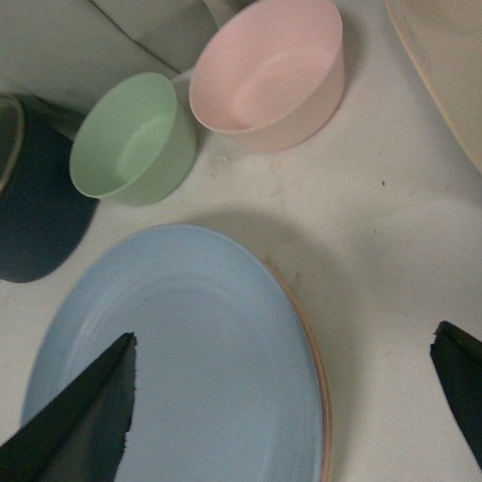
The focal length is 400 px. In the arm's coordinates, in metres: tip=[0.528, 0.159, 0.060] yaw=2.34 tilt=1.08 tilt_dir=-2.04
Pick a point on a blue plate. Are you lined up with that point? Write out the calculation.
Blue plate: pixel (228, 409)
Going straight down, the gripper lands at: (383, 391)
Offset right in the picture ≈ -0.092 m
Offset up in the picture ≈ -0.006 m
Picture right, in the arm's axes = (cos(yaw), sin(yaw)) = (cos(2.34), sin(2.34)) = (-0.696, 0.718)
Picture up, in the arm's axes = (-sin(yaw), cos(yaw)) = (-0.718, -0.696)
Move = offset right * picture right + offset up * picture up = -0.092 * (-0.696, 0.718) + (-0.006) * (-0.718, -0.696) = (0.068, -0.062) m
New position = tip + move = (0.528, 0.159) + (0.068, -0.062) = (0.596, 0.097) m
Length of the move = sqrt(0.068^2 + (-0.062)^2) = 0.092 m
Lined up (within 0.02 m)? 0.092 >= 0.02, so no
